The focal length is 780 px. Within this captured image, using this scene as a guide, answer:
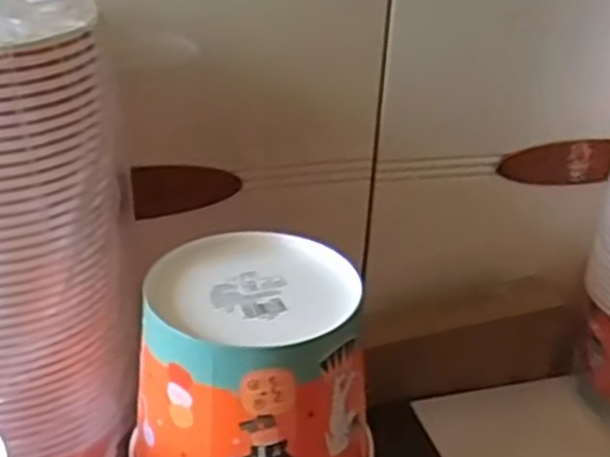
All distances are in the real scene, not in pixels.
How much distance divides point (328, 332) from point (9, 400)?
0.234 metres

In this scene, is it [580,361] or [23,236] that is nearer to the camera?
[23,236]

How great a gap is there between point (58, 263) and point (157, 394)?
108 millimetres

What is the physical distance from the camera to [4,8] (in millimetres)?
484

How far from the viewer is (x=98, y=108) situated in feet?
1.613

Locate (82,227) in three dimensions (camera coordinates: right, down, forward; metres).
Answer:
(-0.141, 0.000, 0.507)

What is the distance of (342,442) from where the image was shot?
0.477 m

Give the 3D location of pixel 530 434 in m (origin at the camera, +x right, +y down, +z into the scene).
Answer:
(0.268, 0.246, 0.903)

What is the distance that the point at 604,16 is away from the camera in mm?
802

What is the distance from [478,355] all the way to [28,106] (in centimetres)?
59.8

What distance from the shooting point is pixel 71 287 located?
51.8cm

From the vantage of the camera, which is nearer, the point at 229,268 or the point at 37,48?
the point at 37,48

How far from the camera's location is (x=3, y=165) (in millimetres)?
453

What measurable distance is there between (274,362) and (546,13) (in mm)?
605

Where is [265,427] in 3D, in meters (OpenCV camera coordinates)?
(-0.022, 0.115, 0.444)

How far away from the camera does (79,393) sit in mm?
557

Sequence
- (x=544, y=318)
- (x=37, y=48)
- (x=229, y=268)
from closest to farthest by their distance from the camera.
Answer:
1. (x=37, y=48)
2. (x=229, y=268)
3. (x=544, y=318)

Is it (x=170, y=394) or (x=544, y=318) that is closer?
(x=170, y=394)

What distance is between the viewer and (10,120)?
447 millimetres

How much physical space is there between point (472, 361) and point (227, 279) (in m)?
0.467

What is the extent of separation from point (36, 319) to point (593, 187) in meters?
0.583

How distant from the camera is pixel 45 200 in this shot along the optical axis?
0.473 metres

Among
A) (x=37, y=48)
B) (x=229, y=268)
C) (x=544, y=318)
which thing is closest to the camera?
(x=37, y=48)
